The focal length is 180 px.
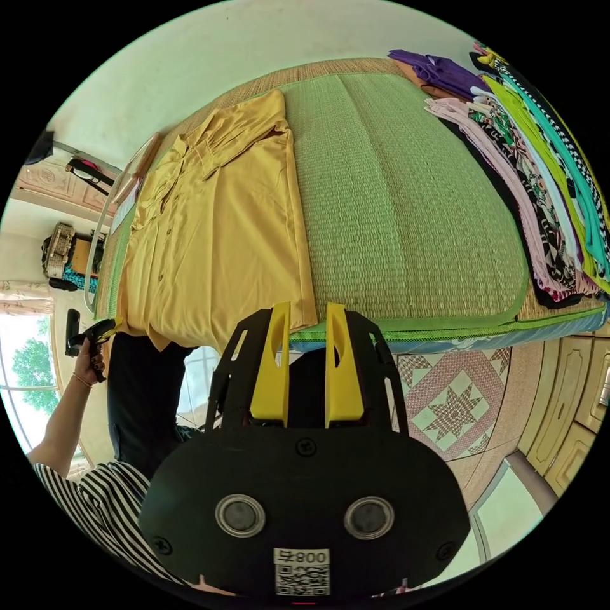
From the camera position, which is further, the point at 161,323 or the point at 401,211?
the point at 161,323

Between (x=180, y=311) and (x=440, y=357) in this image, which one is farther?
(x=440, y=357)

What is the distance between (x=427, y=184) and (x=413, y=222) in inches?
3.86

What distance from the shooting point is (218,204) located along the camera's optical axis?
1.134 feet

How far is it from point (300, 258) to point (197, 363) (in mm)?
1732

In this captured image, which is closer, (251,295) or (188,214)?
(251,295)

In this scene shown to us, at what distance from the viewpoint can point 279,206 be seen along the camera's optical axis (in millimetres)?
297

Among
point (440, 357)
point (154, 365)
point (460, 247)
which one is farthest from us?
point (440, 357)

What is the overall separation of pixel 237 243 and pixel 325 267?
181 mm

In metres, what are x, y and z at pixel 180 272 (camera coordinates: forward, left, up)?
(0.371, 0.314, 0.090)

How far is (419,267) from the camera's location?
0.728 ft

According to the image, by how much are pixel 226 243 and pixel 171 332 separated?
26.6cm

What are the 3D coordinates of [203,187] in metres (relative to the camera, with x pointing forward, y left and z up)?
(0.387, 0.296, 0.347)

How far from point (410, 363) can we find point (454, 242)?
0.82 metres

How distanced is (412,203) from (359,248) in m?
0.13

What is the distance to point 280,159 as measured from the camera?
0.30 metres

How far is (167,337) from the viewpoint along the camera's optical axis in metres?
0.40

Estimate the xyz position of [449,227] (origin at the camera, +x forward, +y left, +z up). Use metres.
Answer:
(0.212, -0.229, 0.132)

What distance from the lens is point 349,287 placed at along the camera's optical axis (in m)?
0.25

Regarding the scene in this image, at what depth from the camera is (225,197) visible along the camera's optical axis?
0.34 m

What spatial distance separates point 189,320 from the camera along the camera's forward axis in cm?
34.0

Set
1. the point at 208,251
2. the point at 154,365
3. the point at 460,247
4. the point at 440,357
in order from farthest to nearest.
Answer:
1. the point at 440,357
2. the point at 154,365
3. the point at 208,251
4. the point at 460,247

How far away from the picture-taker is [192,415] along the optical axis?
1459 mm
